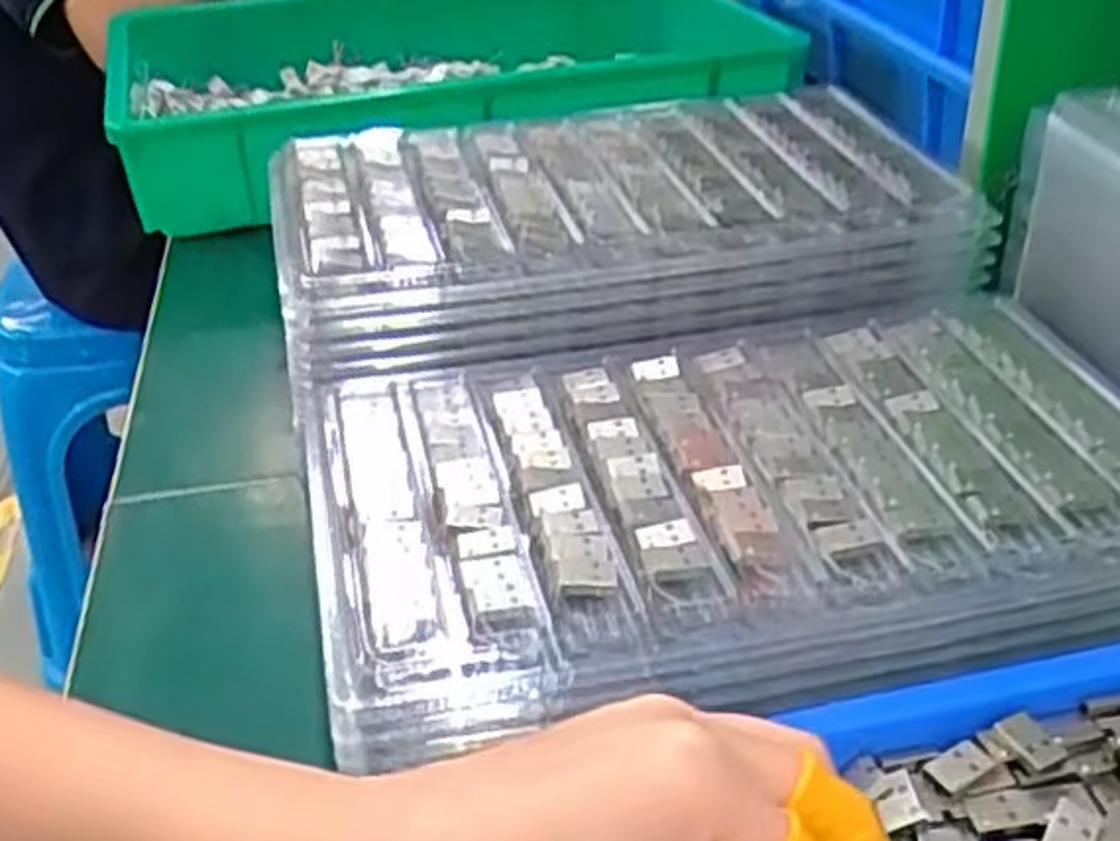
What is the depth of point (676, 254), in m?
0.51
